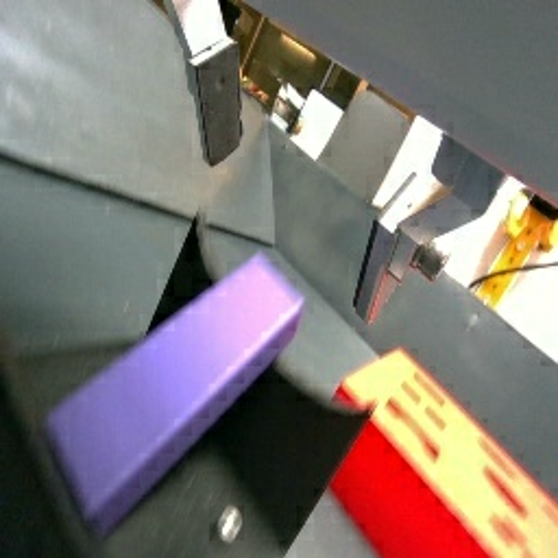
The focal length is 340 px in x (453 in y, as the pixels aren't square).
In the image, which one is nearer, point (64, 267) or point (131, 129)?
point (64, 267)

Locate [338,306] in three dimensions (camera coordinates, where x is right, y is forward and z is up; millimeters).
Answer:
(114, 588, -35)

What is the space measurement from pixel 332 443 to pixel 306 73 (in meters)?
2.84

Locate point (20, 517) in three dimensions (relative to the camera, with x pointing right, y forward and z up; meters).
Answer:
(-0.066, 0.089, -0.047)

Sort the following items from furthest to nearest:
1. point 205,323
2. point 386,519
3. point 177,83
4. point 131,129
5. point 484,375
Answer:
point 484,375 → point 177,83 → point 131,129 → point 386,519 → point 205,323

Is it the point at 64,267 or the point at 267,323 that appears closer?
the point at 267,323

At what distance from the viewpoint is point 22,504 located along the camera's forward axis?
0.09 metres

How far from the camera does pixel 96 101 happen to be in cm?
33.5

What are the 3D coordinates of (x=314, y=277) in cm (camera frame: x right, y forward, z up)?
(7.6, 61.1, 0.1)

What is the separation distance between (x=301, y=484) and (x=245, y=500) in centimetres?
3.0

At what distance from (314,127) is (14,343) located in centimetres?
232.9

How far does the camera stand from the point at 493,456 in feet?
1.07

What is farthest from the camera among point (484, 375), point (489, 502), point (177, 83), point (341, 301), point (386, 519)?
point (341, 301)

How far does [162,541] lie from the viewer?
0.13 metres

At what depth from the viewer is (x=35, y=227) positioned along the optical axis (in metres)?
0.23

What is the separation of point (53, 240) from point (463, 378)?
0.53 meters

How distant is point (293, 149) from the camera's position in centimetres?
66.4

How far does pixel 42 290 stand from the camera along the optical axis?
19.2 centimetres

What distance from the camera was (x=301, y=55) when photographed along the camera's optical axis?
2.72 meters

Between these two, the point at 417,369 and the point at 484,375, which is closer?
the point at 417,369

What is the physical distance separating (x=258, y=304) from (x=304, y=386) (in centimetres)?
3.6

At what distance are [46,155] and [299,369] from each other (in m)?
0.27

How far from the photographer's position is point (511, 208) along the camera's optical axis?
0.54 m
